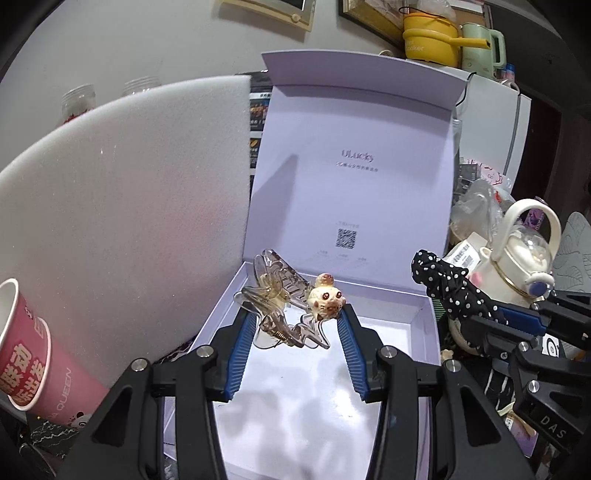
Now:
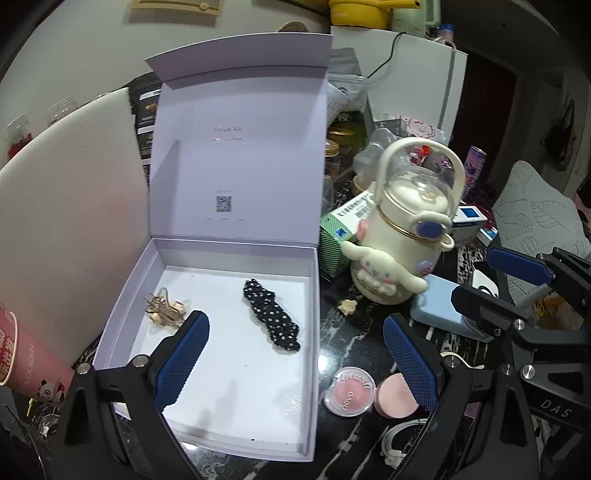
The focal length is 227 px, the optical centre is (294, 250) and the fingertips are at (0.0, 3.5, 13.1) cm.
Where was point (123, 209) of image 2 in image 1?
[220, 223]
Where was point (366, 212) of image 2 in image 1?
[471, 264]
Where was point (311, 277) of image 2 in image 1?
[416, 325]
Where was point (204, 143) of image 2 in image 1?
[326, 165]
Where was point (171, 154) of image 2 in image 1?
[284, 170]
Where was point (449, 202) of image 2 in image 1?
[548, 262]
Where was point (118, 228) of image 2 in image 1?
[210, 245]
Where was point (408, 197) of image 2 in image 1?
[524, 257]
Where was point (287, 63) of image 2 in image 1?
[415, 97]
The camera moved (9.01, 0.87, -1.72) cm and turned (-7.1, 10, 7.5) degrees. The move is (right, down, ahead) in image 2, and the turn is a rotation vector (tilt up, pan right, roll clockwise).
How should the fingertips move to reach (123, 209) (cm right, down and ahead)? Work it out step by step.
In image 1: (220, 223)
Lens distortion: too large to triangulate
Estimated depth ≈ 21.2 cm
Right of the camera ≈ -20.4 cm
Down from the camera ≈ -4.8 cm
Offset = (right, down, depth) − fingertips = (-20.4, -4.8, 21.2) − (0.0, 3.5, 13.1) = (-20.4, -8.3, 8.1) cm
Would the fingertips close on that exact spot? no
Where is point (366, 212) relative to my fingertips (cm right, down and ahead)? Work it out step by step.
In image 1: (471, 264)
Lens distortion: too large to triangulate
Estimated depth ≈ 28.6 cm
Right of the camera ≈ 9.5 cm
Down from the camera ≈ -5.0 cm
Offset = (right, down, depth) − fingertips = (9.5, -5.0, 28.6) − (0.0, 3.5, 13.1) = (9.5, -8.5, 15.5) cm
Would the fingertips close on that exact spot? no
